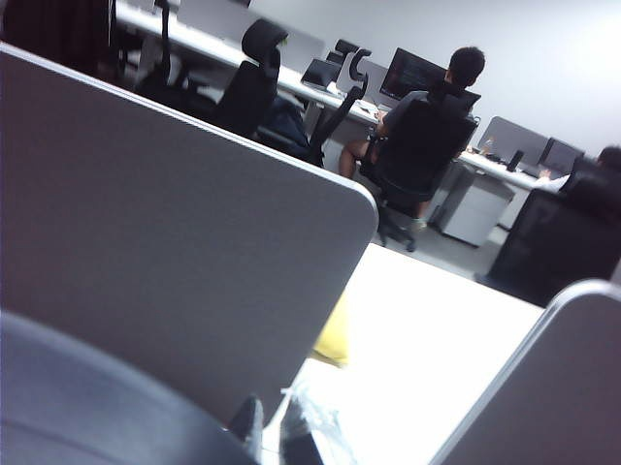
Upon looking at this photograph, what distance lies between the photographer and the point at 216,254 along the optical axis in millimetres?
407

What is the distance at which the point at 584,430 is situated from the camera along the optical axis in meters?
0.475

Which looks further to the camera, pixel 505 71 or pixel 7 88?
pixel 505 71

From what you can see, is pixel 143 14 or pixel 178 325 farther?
pixel 143 14

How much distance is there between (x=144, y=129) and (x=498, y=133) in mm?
3899

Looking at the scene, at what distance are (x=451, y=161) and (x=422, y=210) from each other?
0.516 meters

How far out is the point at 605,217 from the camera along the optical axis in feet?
5.918

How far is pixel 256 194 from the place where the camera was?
382 mm

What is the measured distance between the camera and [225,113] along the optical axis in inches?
67.70

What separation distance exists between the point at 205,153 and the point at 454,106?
2.734 m

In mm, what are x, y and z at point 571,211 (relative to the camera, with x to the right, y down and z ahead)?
(1013, -77, 1757)

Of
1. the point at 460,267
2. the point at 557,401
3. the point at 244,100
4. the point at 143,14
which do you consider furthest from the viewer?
the point at 460,267

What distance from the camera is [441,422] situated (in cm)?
69.1

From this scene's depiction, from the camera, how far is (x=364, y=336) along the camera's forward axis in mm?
806

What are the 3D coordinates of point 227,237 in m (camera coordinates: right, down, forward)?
(-0.080, 0.006, 0.399)

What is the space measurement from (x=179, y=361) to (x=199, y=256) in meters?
0.129

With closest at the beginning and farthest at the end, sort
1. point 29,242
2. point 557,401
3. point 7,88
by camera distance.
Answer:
point 7,88 → point 29,242 → point 557,401

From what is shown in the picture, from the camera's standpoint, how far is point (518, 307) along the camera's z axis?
1.204 m

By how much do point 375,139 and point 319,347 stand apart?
263.9cm

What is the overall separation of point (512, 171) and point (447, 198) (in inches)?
23.64

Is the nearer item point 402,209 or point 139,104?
point 139,104

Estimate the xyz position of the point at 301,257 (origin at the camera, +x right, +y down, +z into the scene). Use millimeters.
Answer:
(-14, 24, 405)

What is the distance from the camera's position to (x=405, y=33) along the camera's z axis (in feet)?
12.686
